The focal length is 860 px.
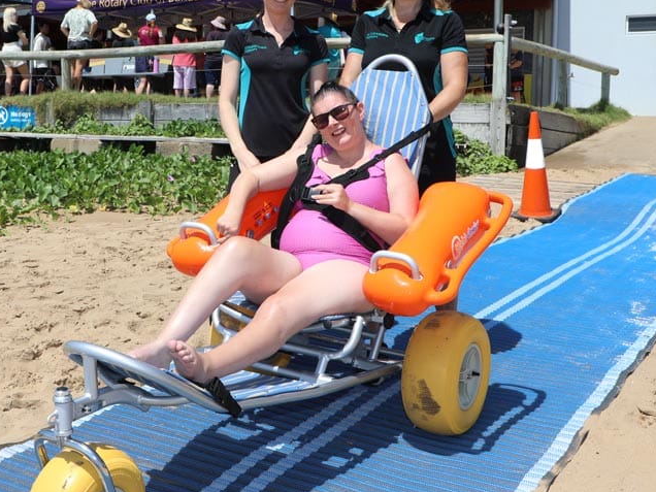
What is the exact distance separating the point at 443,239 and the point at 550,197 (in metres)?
5.45

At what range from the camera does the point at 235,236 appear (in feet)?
9.97

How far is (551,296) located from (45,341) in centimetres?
278

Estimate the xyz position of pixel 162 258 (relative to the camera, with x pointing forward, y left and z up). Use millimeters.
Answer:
(5897, 1135, -82)

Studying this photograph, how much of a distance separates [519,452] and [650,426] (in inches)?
21.7

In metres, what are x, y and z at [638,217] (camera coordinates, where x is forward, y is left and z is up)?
(7.38, -2.64, 0.25)

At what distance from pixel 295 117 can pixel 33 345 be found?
1.67 metres

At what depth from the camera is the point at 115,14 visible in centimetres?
1542

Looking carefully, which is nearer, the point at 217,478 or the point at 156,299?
the point at 217,478

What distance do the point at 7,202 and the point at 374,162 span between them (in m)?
5.22

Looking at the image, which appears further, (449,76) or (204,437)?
(449,76)

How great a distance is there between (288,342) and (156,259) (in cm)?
278

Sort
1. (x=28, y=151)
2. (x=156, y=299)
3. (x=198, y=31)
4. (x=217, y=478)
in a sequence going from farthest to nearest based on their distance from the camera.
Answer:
(x=198, y=31), (x=28, y=151), (x=156, y=299), (x=217, y=478)

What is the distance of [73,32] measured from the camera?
43.9 ft

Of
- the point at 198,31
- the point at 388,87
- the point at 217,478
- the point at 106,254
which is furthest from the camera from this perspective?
the point at 198,31

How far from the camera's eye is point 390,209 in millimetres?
3326

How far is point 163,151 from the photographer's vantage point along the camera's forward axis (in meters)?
9.90

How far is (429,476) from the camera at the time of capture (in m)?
2.94

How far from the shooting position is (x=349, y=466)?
2.98 metres

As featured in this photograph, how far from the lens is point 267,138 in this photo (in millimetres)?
4007

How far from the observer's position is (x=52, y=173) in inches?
343

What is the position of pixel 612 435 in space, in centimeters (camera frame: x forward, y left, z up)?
(320, -103, -68)
